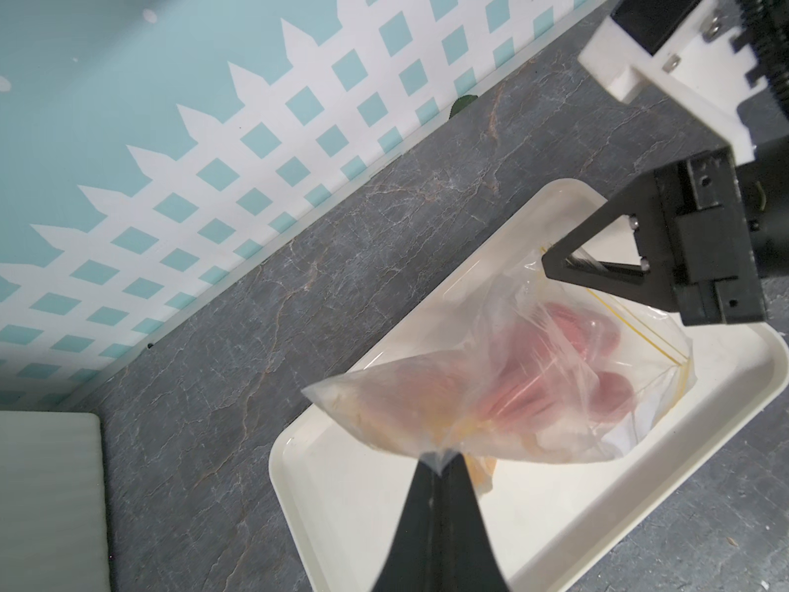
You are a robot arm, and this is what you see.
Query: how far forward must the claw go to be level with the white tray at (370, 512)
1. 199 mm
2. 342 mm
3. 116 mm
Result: 3. 116 mm
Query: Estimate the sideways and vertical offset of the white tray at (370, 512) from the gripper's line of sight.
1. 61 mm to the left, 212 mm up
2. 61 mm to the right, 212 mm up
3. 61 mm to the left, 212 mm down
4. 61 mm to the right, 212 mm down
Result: 3. 61 mm to the left, 212 mm down
